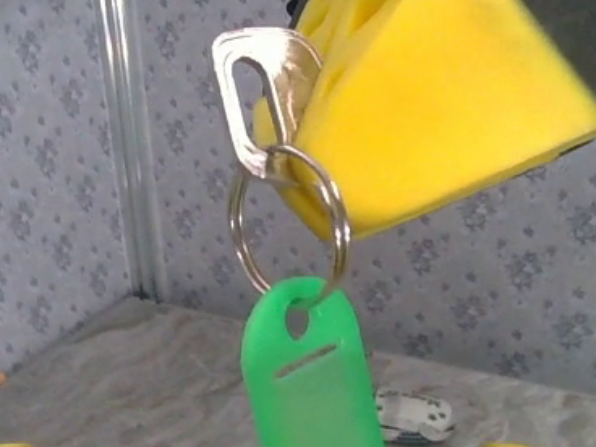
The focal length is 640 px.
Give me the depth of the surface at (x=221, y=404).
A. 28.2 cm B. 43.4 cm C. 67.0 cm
C.

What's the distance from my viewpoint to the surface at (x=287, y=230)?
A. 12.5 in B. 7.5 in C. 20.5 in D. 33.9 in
D.

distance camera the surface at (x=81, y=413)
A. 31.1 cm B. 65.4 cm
B.

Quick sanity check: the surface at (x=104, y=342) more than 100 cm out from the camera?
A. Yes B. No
B.

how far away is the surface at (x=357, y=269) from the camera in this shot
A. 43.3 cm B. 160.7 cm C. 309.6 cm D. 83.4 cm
D.

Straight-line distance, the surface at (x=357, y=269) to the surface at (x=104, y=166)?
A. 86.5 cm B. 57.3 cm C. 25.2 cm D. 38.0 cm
D.

